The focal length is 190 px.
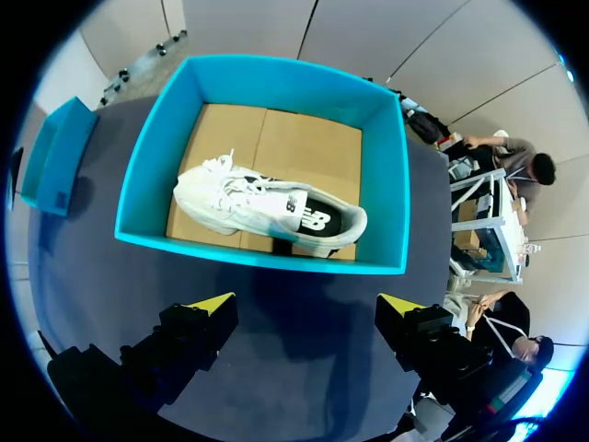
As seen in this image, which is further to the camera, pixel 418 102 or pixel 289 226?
pixel 418 102

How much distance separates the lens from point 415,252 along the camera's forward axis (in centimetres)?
39.8

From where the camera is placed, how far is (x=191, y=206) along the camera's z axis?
23.9 centimetres

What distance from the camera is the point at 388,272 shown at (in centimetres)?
22.1

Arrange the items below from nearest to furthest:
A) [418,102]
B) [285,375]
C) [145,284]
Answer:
1. [145,284]
2. [285,375]
3. [418,102]

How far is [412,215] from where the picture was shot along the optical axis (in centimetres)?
40.5

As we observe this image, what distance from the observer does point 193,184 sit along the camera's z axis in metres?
0.24

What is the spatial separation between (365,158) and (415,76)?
61.11 inches

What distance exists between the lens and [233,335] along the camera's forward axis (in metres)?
0.30

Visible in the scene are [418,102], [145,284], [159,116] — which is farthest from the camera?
[418,102]

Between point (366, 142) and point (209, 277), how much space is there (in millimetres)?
397

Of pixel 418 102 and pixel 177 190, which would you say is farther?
pixel 418 102

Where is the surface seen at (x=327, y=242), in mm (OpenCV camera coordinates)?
(25, 20, 246)

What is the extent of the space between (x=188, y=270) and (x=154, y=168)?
181mm

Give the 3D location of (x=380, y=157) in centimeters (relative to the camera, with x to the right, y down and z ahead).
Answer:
(12.7, -11.9, 30.6)

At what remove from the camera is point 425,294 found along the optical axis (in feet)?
1.30

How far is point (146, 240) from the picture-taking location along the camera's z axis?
0.16 metres

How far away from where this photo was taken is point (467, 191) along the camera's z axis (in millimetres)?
946

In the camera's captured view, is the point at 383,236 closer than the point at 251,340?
Yes

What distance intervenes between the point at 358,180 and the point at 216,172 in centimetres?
26.4

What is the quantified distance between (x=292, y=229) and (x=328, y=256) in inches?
5.00

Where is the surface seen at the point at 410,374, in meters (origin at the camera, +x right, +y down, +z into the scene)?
(0.297, 0.424, 0.375)

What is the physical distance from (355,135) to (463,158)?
1610mm
